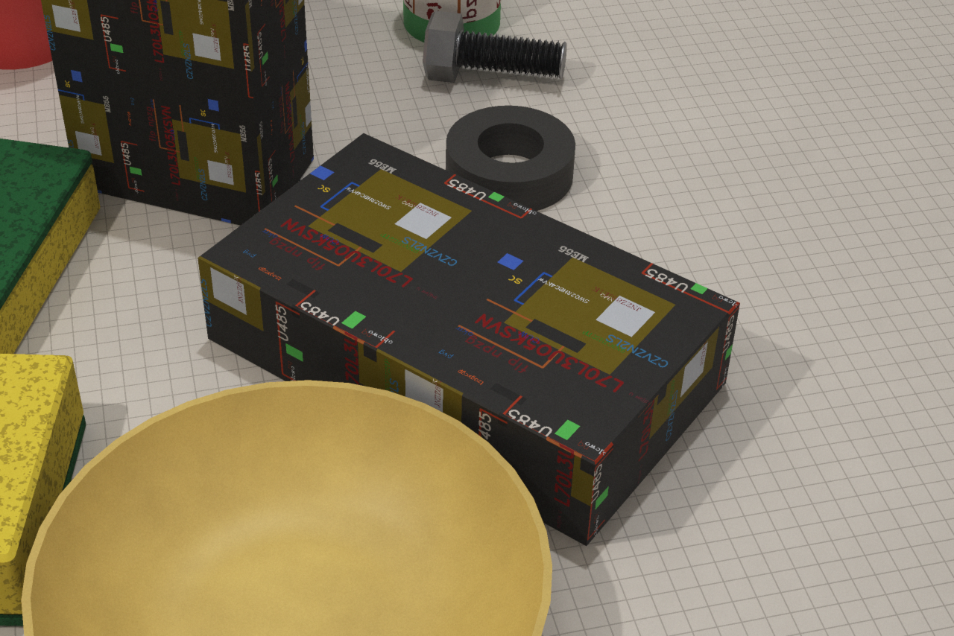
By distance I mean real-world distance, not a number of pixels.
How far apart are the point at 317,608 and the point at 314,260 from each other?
0.493 ft

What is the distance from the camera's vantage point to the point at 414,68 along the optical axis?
33.04 inches

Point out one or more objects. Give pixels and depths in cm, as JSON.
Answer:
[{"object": "box", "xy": [475, 322], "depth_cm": 62.3}, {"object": "bolt", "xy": [484, 51], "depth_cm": 81.8}]

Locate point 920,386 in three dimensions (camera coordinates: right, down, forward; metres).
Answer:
(0.188, 0.029, 0.669)

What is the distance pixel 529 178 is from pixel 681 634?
9.87 inches

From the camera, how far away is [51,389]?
0.602 metres

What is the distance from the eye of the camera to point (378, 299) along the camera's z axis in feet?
2.073

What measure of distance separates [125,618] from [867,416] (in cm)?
30.9

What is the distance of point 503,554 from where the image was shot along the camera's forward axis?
568mm

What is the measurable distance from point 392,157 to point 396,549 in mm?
192

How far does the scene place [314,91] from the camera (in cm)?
82.1

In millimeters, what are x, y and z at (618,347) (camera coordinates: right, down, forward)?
(55, 11, 614)

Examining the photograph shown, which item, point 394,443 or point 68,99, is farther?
point 68,99

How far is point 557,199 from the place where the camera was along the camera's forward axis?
0.756 metres

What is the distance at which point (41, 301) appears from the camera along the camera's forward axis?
0.690m

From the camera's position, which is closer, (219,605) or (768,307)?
(219,605)

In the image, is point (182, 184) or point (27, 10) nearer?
point (182, 184)

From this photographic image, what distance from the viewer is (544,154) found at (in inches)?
29.65
